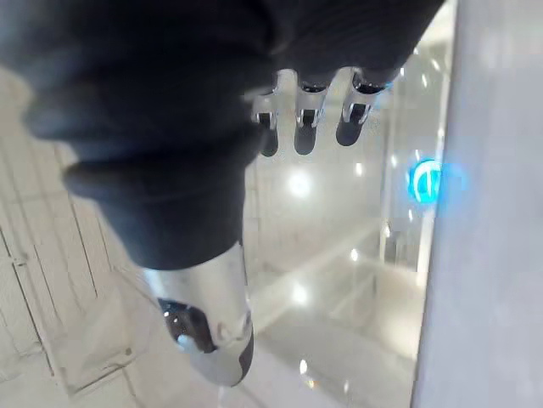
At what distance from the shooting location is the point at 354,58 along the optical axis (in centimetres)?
7.0

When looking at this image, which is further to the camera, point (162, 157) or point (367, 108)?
point (367, 108)

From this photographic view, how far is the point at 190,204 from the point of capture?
66 mm

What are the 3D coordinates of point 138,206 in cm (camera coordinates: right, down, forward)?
(-3.1, -0.2, 6.3)

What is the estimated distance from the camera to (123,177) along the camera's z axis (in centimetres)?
5.7

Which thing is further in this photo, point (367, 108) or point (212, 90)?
point (367, 108)

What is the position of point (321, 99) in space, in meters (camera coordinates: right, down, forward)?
(0.033, -0.064, 0.142)

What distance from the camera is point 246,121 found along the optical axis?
0.07 meters

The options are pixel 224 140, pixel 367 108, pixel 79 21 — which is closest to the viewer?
pixel 79 21

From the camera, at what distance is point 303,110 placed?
0.512ft

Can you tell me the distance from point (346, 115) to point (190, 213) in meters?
0.13

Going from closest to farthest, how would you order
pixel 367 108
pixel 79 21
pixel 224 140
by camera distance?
pixel 79 21 → pixel 224 140 → pixel 367 108

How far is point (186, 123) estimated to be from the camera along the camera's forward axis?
0.178ft

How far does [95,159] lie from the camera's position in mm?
58

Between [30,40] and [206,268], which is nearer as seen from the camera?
[30,40]

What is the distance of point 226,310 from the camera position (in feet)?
0.27

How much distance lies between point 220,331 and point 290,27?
3.35 inches

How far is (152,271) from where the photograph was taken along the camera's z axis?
79 millimetres

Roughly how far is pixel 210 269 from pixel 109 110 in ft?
0.16

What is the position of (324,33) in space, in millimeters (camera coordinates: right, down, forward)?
(14, -43, 60)

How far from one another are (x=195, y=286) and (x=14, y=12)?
0.07m

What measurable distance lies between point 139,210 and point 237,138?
3.1 centimetres

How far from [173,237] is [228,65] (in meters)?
0.04
